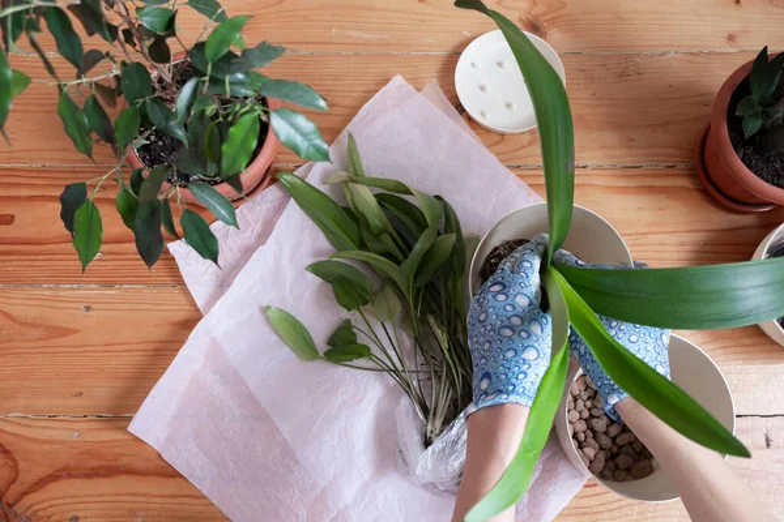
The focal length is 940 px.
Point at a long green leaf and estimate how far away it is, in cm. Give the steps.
Pixel: (647, 380)
Endpoints: (550, 273), (749, 456)
Size in the image = √((749 − 550)² + (456 − 273)²) = 270 px
Physical size ≈ 25.2 cm
Distance from the camera = focal length × physical size / size in the image = 940 × 25.2 / 270 = 87.7 cm
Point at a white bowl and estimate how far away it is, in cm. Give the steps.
Pixel: (694, 385)
Endpoints: (593, 478), (718, 367)
Size in the image = √((718 − 593)² + (478 − 367)²) = 167 px
Physical size ≈ 19.5 cm
Distance from the camera = focal length × physical size / size in the image = 940 × 19.5 / 167 = 109.8 cm
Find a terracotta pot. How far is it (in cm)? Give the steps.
Pixel: (247, 176)
Endpoints: (131, 166), (271, 163)
Size in the image = √((271 − 131)² + (166 − 163)²) = 140 px
Physical size ≈ 16.9 cm
Distance from the camera = focal length × physical size / size in the image = 940 × 16.9 / 140 = 113.5 cm
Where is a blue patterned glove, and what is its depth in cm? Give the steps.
Pixel: (510, 330)
Endpoints: (499, 403), (523, 245)
Size in the image = √((523 − 499)² + (403 − 245)²) = 160 px
Physical size ≈ 17.8 cm
Distance from the camera = focal length × physical size / size in the image = 940 × 17.8 / 160 = 104.6 cm
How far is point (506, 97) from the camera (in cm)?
124.8
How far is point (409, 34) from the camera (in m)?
1.26
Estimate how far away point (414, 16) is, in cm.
126.2
